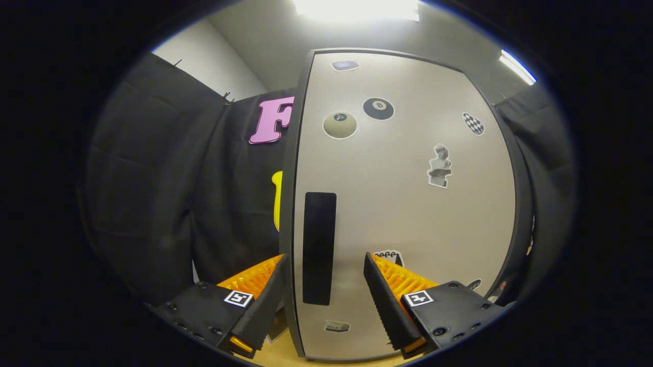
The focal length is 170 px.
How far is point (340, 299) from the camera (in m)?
0.153
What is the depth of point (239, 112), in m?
0.896
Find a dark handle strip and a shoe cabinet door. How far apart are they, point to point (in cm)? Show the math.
Dark handle strip: at (319, 247), depth ≈ 16.5 cm
Shoe cabinet door: at (408, 214), depth ≈ 16.6 cm
Gap in the image plane ≈ 10.4 cm
Depth gap = 16.6 − 16.5 = 0.1 cm
Total distance = √(gap in the image plane² + depth gap²) = √(10.4² + 0.1²) = 10.4 cm
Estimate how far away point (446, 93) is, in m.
0.181
